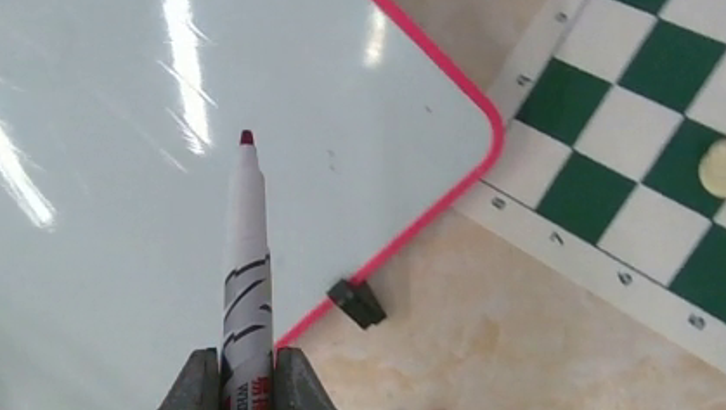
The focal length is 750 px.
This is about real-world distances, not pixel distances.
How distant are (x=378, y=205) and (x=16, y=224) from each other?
197mm

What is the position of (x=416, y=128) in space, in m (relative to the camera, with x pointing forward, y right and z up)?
(0.385, 0.026, 0.037)

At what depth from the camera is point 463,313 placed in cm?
41.1

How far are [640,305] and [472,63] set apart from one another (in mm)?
160

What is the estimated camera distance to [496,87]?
42.7 cm

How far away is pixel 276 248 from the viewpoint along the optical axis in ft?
1.341

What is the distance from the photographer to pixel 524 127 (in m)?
0.415

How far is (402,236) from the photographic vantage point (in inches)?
16.10

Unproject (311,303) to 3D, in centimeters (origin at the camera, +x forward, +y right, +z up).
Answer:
(42.3, -3.0, -5.6)

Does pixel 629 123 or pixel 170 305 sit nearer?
pixel 629 123

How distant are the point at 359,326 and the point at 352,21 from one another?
17.5 centimetres

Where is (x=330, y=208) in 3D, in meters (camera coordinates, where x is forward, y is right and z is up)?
(0.399, -0.018, -0.002)

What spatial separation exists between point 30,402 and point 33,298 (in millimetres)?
78

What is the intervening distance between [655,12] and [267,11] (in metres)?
0.193

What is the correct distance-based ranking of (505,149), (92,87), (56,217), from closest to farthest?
(92,87) < (56,217) < (505,149)

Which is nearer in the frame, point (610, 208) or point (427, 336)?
point (610, 208)

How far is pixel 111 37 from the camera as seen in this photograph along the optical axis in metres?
0.352

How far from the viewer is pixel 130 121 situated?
0.371 metres

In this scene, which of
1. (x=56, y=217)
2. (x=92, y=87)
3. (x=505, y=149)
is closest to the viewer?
(x=92, y=87)

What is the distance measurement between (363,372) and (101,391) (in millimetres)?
162

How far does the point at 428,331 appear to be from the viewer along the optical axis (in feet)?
1.371

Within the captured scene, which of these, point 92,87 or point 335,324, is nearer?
point 92,87

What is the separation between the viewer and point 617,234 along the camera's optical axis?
0.382 meters
